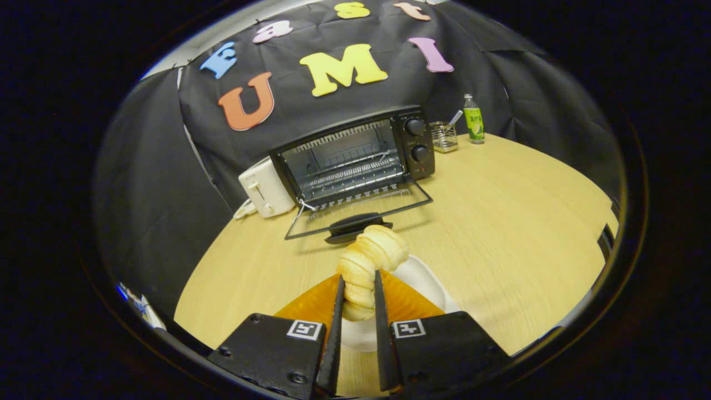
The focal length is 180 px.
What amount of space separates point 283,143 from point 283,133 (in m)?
0.44

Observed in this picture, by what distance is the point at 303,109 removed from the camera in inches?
24.81

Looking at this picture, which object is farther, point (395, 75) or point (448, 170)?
point (395, 75)

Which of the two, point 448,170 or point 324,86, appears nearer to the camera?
point 448,170

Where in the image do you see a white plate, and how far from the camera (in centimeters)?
[425, 278], 19.0 centimeters

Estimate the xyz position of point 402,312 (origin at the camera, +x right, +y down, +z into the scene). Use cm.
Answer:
(2.3, 6.8, 7.7)

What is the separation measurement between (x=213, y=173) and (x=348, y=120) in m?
0.87

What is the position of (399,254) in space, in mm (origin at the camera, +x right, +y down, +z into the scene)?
(35, 53, 153)

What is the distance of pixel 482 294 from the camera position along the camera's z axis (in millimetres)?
139

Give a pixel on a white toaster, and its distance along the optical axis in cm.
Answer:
[265, 189], 40.4 cm

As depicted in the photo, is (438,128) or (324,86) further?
(324,86)

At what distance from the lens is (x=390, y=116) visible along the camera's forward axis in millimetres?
295

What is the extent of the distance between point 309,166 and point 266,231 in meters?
0.23

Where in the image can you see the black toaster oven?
(355, 156)

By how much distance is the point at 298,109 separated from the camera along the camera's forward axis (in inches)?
24.65

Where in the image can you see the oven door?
[355, 216]

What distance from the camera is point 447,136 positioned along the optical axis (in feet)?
1.50

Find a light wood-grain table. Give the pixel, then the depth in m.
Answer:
(500, 222), 0.217 m

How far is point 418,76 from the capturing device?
1.870 feet

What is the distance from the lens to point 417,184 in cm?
32.1

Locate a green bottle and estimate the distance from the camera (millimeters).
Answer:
(474, 119), 437 millimeters

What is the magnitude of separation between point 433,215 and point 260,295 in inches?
13.03

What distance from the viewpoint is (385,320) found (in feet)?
0.23
